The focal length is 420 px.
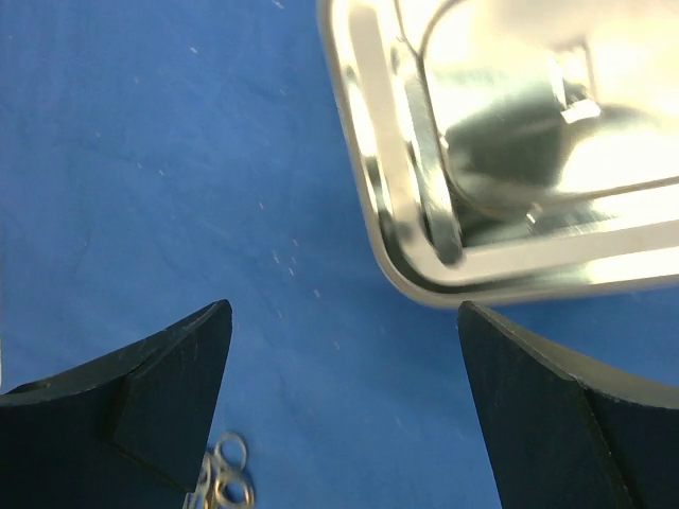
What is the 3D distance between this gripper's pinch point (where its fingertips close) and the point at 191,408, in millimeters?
60

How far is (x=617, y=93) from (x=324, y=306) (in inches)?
6.23

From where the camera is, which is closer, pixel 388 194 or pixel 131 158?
pixel 388 194

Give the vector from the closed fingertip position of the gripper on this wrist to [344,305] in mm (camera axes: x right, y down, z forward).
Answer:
(-1, 5, 68)

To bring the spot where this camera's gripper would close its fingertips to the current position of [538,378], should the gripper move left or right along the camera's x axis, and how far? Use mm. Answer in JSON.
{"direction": "right", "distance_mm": 42}

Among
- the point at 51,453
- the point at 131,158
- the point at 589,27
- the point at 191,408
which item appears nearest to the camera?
the point at 51,453

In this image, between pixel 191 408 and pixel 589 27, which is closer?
pixel 191 408

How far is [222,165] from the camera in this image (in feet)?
0.74

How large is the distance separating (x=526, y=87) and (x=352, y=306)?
126 millimetres

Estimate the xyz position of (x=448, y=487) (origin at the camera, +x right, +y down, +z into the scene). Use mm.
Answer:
(53, 119, 218)

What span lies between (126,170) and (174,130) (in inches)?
1.86

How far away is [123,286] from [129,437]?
22.6 centimetres

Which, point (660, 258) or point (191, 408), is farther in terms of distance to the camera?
point (660, 258)

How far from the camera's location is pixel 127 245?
26.9 cm

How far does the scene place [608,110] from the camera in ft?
0.51

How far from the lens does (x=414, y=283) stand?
0.20 meters

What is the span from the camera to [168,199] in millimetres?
247

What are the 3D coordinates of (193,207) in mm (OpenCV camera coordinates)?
(-89, -31, 241)

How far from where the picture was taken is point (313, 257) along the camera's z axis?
0.22 metres

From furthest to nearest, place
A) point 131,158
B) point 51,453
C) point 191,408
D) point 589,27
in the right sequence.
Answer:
point 131,158, point 589,27, point 191,408, point 51,453

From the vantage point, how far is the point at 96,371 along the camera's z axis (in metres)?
0.08

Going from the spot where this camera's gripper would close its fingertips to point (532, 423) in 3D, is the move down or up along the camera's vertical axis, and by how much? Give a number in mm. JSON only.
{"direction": "down", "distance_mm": 18}

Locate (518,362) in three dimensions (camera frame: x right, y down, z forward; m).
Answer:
(0.040, 0.024, 0.098)

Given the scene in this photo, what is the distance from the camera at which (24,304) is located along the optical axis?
330mm

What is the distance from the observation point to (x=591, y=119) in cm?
15.8

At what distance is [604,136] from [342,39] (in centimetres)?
11.6

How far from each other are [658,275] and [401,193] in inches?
4.23
